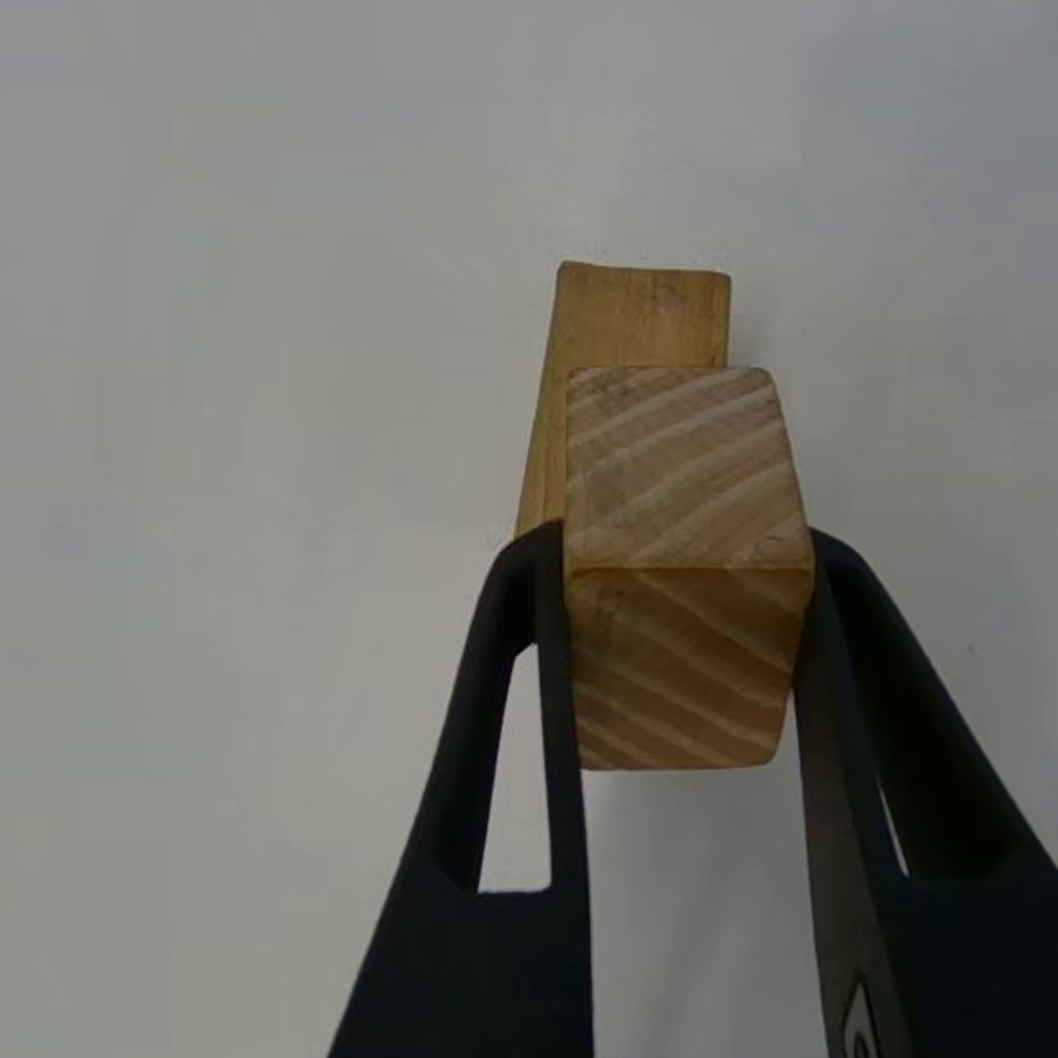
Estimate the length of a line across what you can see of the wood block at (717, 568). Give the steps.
Physical size ≈ 2.5 cm
Opposite edges: (565, 568), (812, 568)
Apparent size = 812 - 565 = 247 px
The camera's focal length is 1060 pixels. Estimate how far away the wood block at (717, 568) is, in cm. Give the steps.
Depth = focal length · physical size / apparent size = 1060 · 2.5 / 247 = 10.7 cm
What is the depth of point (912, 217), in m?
0.212
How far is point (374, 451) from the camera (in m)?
0.221
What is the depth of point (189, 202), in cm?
22.0
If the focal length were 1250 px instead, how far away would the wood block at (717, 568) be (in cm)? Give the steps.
Depth = focal length · physical size / apparent size = 1250 · 2.5 / 247 = 12.7 cm
